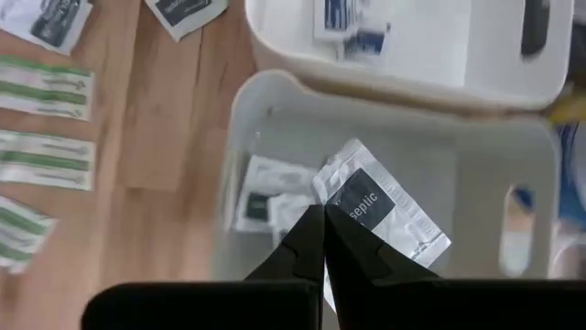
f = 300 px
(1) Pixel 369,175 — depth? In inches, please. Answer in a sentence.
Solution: Seen from the camera, pixel 369,175 lies at a depth of 4.5 in.
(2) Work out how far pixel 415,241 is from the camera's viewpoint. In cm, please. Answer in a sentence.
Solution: The depth of pixel 415,241 is 11.3 cm.
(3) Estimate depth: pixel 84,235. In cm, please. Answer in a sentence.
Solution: The distance between the lens and pixel 84,235 is 20.0 cm.
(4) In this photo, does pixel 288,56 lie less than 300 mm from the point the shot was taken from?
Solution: Yes
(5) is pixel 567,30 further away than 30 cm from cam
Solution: No
